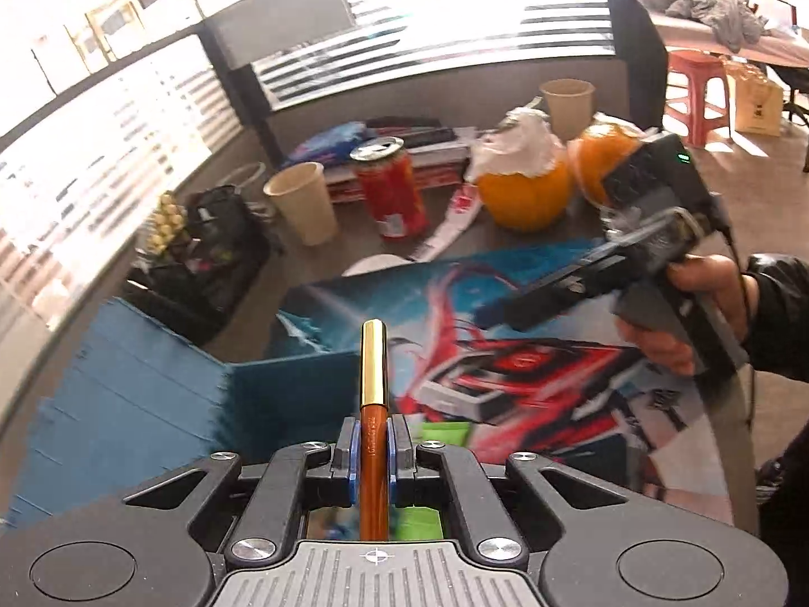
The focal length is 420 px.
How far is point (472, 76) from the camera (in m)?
0.52
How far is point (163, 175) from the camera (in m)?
0.49
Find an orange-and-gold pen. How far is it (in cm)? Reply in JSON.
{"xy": [372, 401], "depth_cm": 12.8}
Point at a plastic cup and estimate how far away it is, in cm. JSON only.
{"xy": [297, 188], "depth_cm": 46.8}
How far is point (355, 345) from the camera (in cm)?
39.2
